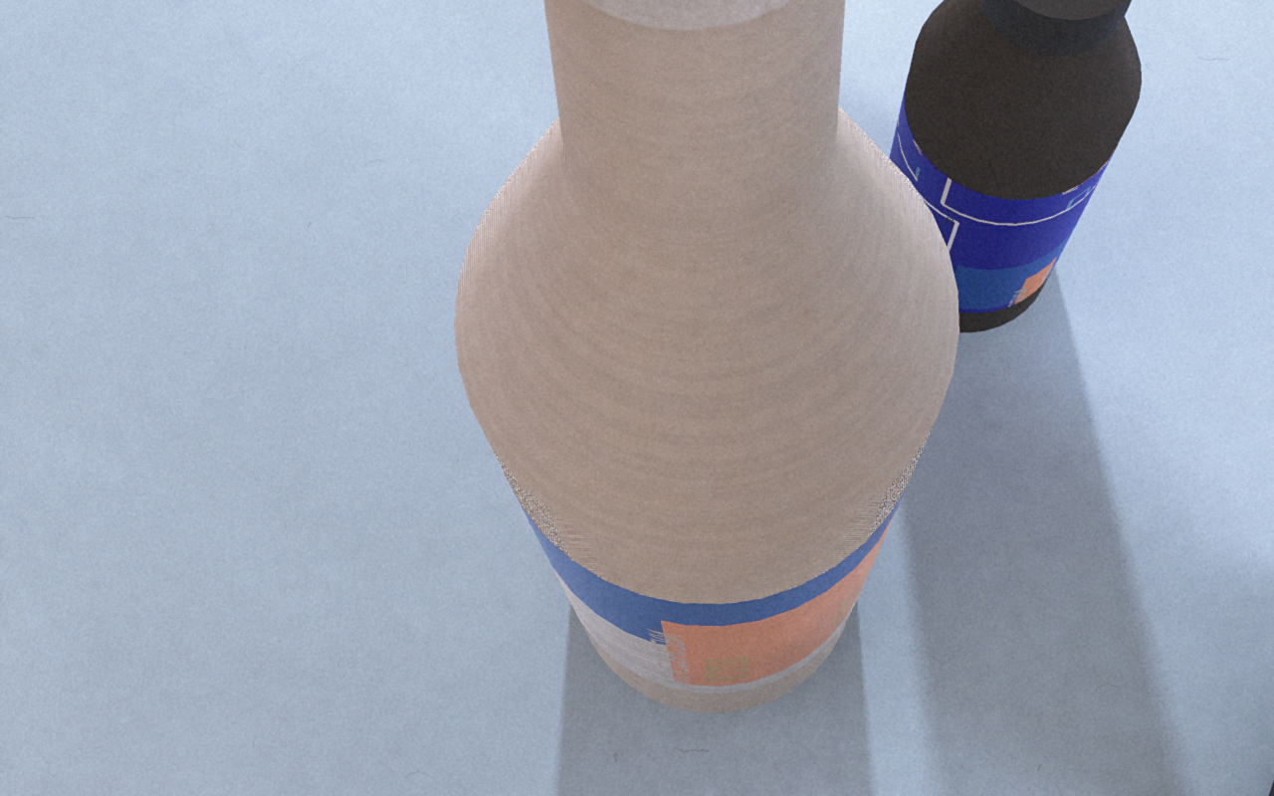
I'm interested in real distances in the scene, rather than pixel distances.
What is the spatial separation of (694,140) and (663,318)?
0.036 metres

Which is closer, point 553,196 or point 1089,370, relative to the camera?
point 553,196

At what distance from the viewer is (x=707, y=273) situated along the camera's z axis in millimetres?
168

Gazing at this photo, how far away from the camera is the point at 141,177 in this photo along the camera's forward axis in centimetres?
44.6

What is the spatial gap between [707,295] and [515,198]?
0.038 metres

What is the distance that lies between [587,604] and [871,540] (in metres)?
0.065

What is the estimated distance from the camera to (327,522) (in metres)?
0.407

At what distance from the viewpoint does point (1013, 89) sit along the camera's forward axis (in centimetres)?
30.9

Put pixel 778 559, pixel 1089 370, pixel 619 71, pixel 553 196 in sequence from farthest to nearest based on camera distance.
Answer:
pixel 1089 370 → pixel 778 559 → pixel 553 196 → pixel 619 71

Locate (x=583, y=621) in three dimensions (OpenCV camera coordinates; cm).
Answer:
(-1.2, 5.1, 33.7)

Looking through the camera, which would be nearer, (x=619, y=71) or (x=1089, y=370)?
(x=619, y=71)

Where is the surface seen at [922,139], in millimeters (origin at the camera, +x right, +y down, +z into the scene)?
(66, -59, 338)

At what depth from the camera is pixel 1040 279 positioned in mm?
393

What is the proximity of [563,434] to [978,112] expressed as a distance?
15.9 cm

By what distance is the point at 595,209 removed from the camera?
165 millimetres

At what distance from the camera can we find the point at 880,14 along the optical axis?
45.0 cm

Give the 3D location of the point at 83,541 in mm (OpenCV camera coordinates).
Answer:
(-155, 40, 409)

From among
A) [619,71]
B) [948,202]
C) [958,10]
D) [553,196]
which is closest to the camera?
[619,71]

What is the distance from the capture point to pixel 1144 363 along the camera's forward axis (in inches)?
16.09

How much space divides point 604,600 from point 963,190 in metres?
0.138

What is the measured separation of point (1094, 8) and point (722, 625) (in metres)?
0.140

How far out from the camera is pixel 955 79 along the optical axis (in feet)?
1.043

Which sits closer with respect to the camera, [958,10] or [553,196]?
[553,196]
